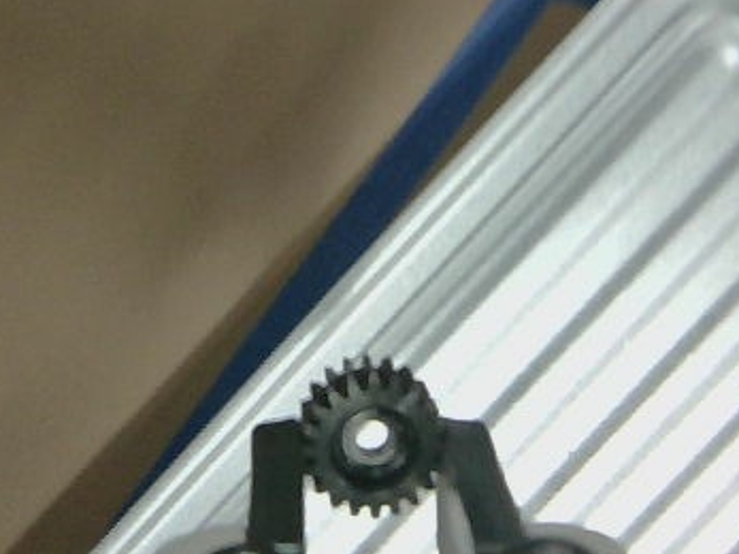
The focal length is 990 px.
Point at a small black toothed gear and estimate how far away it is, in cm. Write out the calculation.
Location: (369, 420)
Opposite edges: (359, 358), (384, 508)
Size in pixels = √((384 - 359)² + (508 - 358)²) = 152 px
Real size ≈ 2.3 cm
Distance = focal length × real size / size in pixels = 990 × 2.3 / 152 = 15.0 cm
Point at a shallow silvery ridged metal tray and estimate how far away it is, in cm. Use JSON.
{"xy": [686, 271], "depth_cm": 20.8}
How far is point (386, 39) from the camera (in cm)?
20.4
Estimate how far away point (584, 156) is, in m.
0.206
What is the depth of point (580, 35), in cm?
19.1
